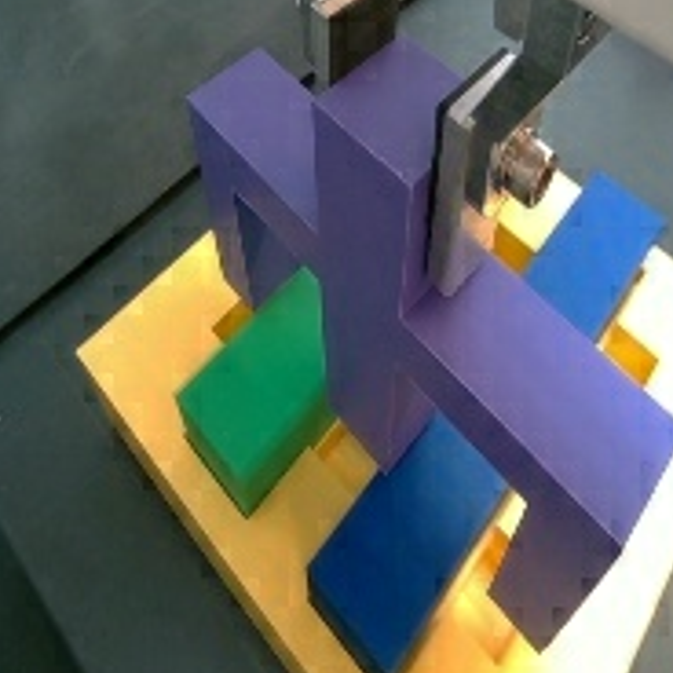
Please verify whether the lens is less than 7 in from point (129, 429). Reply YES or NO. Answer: NO
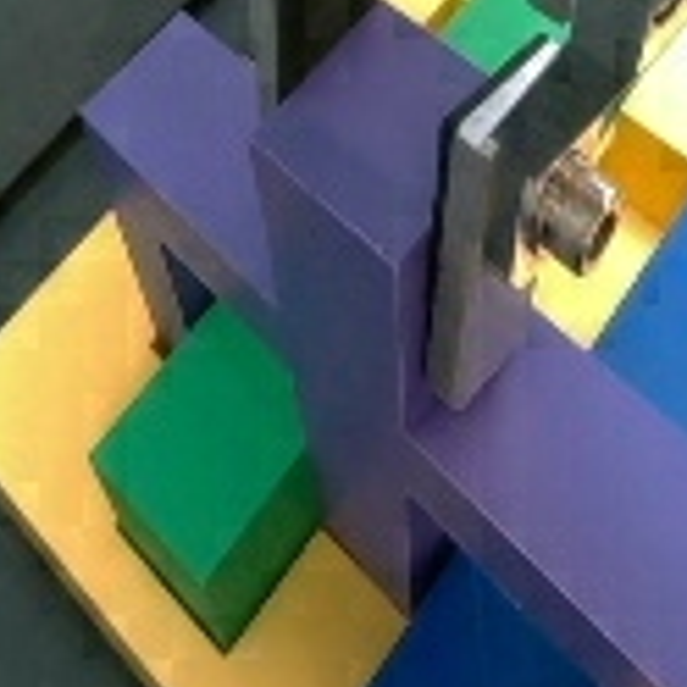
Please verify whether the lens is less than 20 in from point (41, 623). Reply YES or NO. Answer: YES
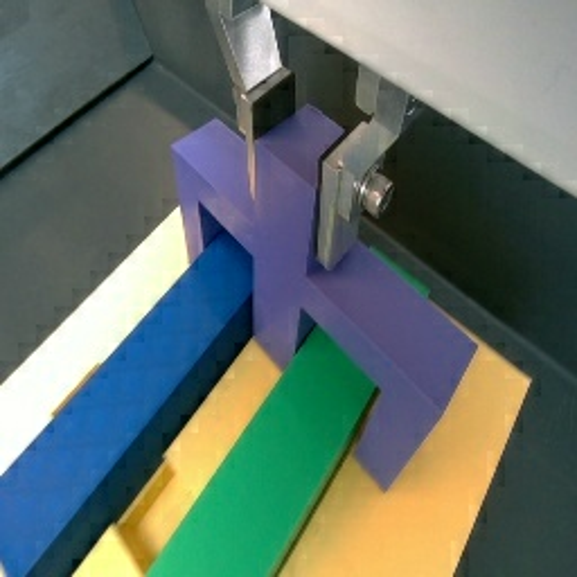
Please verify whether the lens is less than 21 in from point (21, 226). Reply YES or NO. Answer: YES
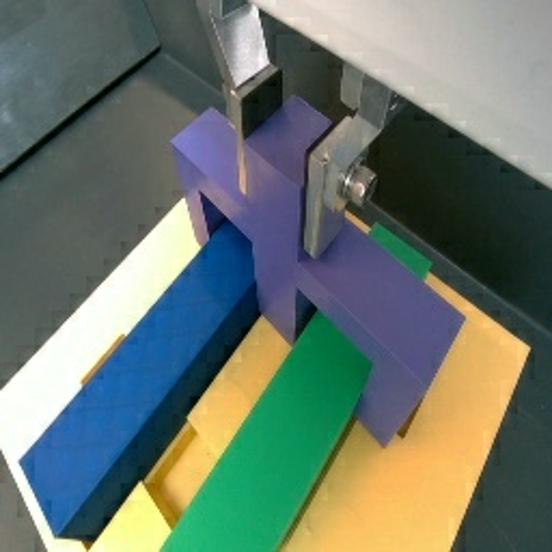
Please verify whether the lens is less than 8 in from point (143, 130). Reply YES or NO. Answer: NO
